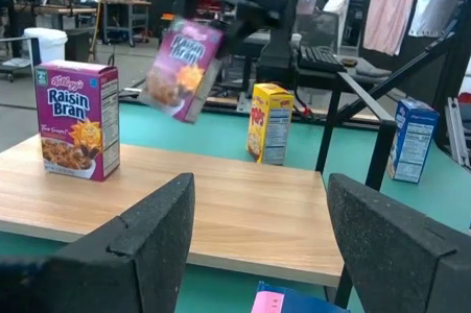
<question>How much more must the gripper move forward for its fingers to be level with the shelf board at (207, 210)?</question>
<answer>0.193 metres forward.</answer>
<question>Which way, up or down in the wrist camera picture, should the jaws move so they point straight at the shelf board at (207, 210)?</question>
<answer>Needs to go down.</answer>
